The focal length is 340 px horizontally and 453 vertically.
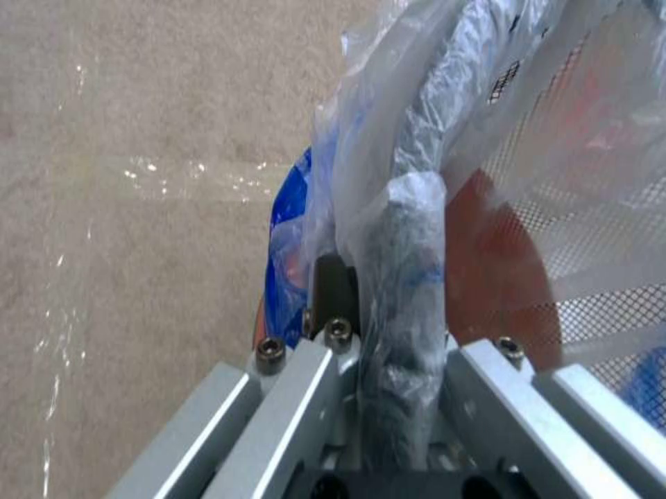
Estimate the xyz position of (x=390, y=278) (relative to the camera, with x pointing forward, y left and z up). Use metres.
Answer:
(0.088, -0.015, -0.006)

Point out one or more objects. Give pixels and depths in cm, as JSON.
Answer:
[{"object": "trash bin", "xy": [499, 277], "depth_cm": 22.3}]

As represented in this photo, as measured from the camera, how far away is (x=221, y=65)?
0.470 meters

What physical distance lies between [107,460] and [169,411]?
0.194 ft

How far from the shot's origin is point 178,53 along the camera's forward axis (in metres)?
0.453

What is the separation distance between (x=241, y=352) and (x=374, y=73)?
0.325 meters

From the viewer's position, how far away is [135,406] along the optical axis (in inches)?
13.24

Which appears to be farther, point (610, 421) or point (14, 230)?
point (14, 230)

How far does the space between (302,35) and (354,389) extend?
522 millimetres

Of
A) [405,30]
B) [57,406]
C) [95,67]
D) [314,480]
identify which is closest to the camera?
[314,480]

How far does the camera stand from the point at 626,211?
0.574 ft

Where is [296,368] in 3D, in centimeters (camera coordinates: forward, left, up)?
(8.1, 0.9, -2.2)

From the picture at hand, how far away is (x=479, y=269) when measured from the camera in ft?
0.749

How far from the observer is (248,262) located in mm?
413

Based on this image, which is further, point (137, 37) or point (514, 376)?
point (137, 37)

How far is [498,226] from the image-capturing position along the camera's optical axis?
8.46 inches

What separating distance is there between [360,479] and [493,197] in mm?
183

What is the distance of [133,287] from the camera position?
362 millimetres
